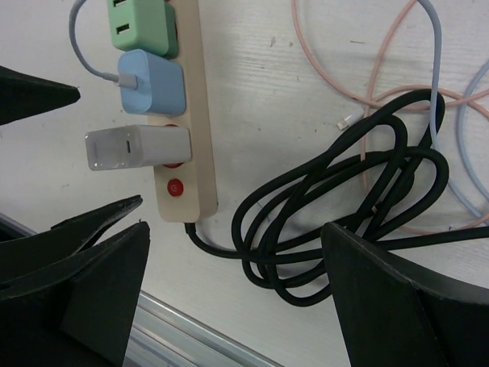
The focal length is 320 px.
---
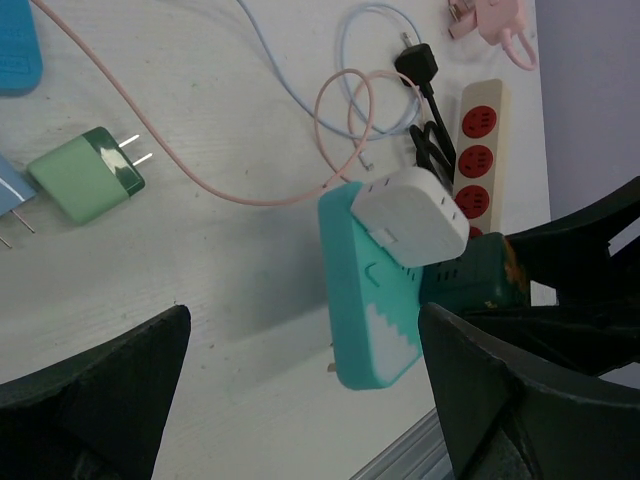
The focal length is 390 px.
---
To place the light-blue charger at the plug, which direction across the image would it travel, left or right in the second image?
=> left
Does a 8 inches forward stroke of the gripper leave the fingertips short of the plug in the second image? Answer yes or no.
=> no
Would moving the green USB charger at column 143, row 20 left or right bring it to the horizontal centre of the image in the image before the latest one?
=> right
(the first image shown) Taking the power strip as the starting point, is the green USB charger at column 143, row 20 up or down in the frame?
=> up
